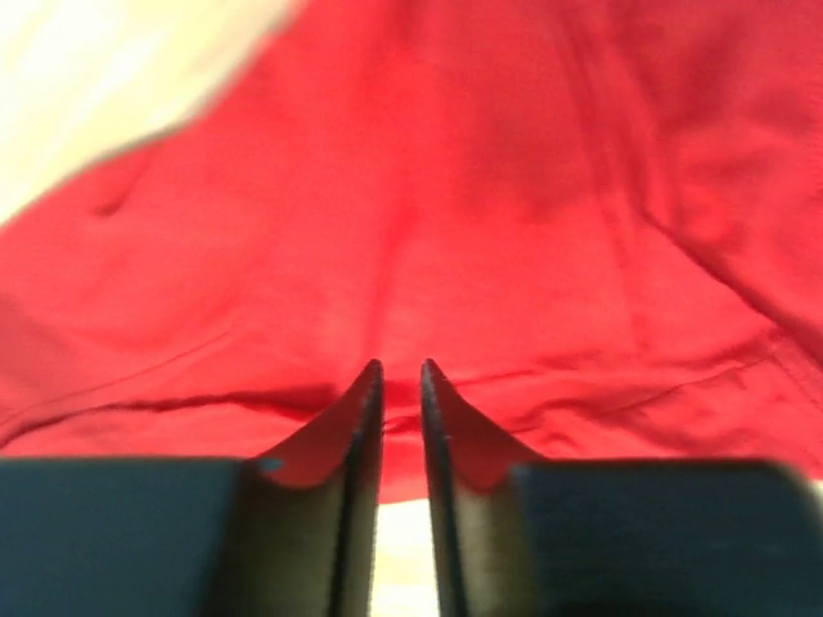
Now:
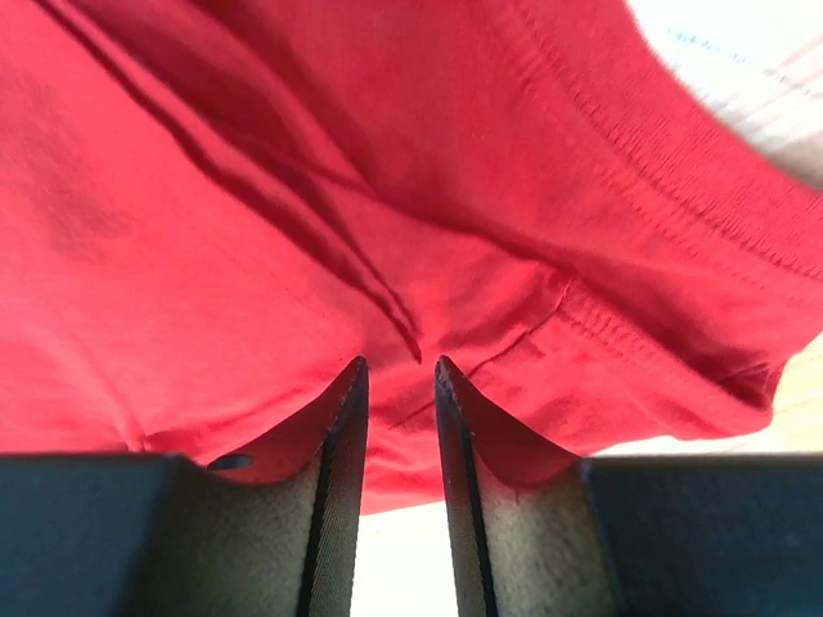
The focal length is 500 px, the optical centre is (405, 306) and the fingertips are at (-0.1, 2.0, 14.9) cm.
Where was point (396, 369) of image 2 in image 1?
[617, 373]
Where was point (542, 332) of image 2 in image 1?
[750, 369]
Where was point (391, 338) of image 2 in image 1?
[625, 348]
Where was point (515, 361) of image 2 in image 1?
[716, 388]
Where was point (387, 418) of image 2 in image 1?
[586, 411]
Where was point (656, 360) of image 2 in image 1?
out of view
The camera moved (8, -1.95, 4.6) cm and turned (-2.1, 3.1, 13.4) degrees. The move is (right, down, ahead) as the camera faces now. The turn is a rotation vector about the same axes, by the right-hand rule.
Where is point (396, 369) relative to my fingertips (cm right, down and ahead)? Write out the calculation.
Match in image 1: (617, 373)
Lens distortion: small
Corrected for the turn = (617, 373) rotated by (2.1, -3.1, -13.4) degrees = (593, 307)
Disparity in x = 593 - 396 = 197 px
Pixels from centre = 593 - 405 = 188 px
Depth = (focal length × move right - pixels from centre × move ahead) / disparity = (500 × 8 - 188 × 4.6) / 197 = (4000 - 864.8) / 197 = 3135.2 / 197 = 15.9 cm
Right of the camera = (x - centre x) × depth / focal length = (396 - 405) × 15.9 / 500 = -0.3 cm
Down from the camera = (y - centre y) × depth / focal length = (369 - 306) × 15.9 / 500 = 2.0 cm
Offset = (right, down, depth) - fingertips = (-0.3, 2.0, 15.9) - (-0.1, 2.0, 14.9) = (-0.2, 0.0, 1.0) cm
Would closing now pinch that exact spot? maybe
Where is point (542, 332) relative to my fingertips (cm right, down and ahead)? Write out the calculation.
Match in image 1: (750, 369)
Lens distortion: small
Corrected for the turn = (750, 369) rotated by (2.1, -3.1, -13.4) degrees = (714, 273)
Disparity in x = 714 - 542 = 172 px
Pixels from centre = 714 - 405 = 309 px
Depth = (focal length × move right - pixels from centre × move ahead) / disparity = (500 × 8 - 309 × 4.6) / 172 = (4000 - 1421.4) / 172 = 2578.6 / 172 = 15.0 cm
Right of the camera = (x - centre x) × depth / focal length = (542 - 405) × 15.0 / 500 = 4.1 cm
Down from the camera = (y - centre y) × depth / focal length = (332 - 306) × 15.0 / 500 = 0.8 cm
Offset = (right, down, depth) - fingertips = (4.1, 0.8, 15.0) - (-0.1, 2.0, 14.9) = (4.2, -1.2, 0.1) cm
Would closing now pinch that exact spot? maybe
